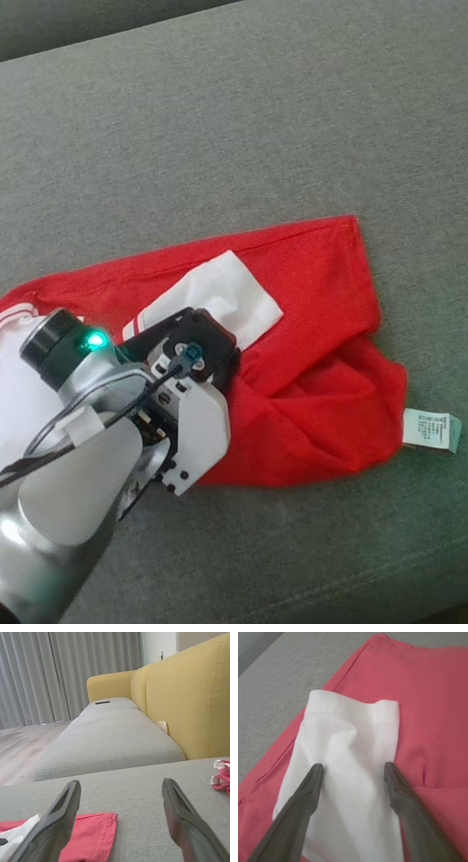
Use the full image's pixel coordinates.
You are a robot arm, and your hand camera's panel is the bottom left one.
1. In this picture, how far from the camera is the yellow backrest at (225,688)?
A: 1.9 ft B: 3.8 ft
A
2. depth check: pixel (88,647) vs pixel (16,823), which is farther
A: pixel (88,647) B: pixel (16,823)
A
3. So how far is pixel (6,782) from the yellow backrest at (225,688)?
A: 9.6 ft B: 4.9 ft
B
